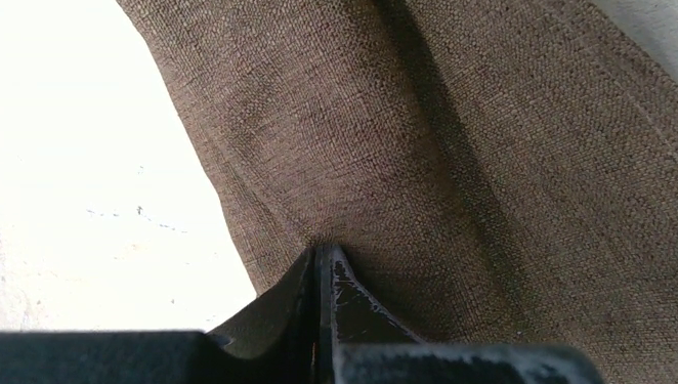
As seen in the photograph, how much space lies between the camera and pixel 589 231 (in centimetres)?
11.7

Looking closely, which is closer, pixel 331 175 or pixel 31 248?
pixel 331 175

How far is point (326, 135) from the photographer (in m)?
0.12

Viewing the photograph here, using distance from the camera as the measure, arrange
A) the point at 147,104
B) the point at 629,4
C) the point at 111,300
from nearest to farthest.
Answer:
1. the point at 629,4
2. the point at 147,104
3. the point at 111,300

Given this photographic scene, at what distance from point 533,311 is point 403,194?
53mm

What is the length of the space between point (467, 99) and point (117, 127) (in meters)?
0.15

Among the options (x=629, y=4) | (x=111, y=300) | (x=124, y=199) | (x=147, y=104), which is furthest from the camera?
(x=111, y=300)

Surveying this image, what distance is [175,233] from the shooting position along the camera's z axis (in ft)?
0.63

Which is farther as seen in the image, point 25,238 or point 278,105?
point 25,238

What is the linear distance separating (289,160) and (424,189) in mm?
41

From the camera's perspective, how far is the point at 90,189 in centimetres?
20.7

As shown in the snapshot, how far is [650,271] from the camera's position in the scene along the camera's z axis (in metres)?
0.11

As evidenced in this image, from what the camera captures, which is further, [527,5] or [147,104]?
[147,104]

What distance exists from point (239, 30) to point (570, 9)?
86 mm

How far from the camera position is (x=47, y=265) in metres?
0.24

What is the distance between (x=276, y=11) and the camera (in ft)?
0.39

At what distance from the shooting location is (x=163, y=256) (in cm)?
19.8

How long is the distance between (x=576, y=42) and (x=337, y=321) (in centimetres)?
8.8

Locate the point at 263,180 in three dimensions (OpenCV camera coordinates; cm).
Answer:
(-2.4, -0.4, 14.0)

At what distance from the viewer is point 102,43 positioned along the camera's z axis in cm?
17.9

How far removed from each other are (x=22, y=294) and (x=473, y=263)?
265 mm

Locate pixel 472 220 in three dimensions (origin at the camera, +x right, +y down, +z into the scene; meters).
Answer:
(0.039, 0.008, 0.126)

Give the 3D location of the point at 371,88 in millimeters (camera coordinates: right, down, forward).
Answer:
(9, -27, 116)
